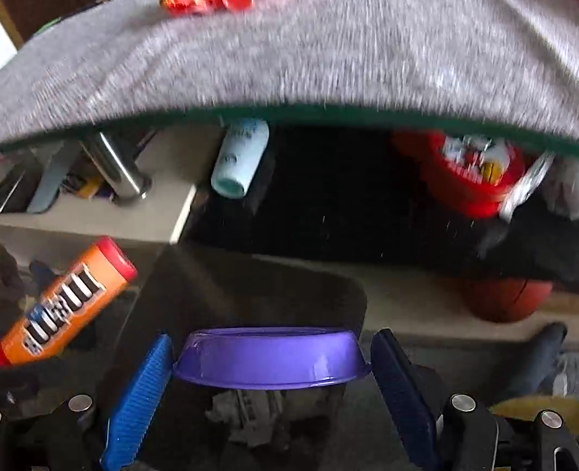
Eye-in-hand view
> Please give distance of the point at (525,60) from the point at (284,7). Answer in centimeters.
roughly 17.8 cm
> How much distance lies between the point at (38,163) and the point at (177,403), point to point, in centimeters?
roughly 44.7 cm
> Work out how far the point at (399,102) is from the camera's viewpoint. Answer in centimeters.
roughly 12.9 cm
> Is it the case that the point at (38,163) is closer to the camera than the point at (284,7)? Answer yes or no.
no
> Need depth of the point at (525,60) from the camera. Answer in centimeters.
roughly 14.8 cm
